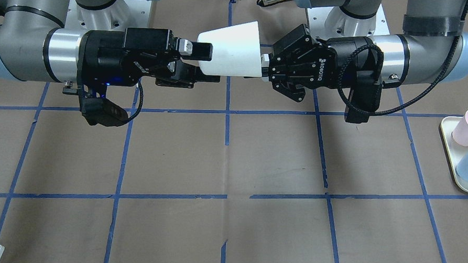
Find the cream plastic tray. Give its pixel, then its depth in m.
(454, 151), 0.939 m
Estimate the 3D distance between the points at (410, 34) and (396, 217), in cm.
47.0
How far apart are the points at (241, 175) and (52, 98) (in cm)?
54.3
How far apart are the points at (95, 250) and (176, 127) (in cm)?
34.2
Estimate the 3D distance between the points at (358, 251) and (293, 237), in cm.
14.7
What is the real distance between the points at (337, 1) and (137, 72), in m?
0.649
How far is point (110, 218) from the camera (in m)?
0.810
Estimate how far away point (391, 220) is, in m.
0.840
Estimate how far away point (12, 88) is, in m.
0.978
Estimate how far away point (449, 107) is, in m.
1.005
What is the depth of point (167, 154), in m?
0.900
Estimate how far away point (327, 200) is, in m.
0.860
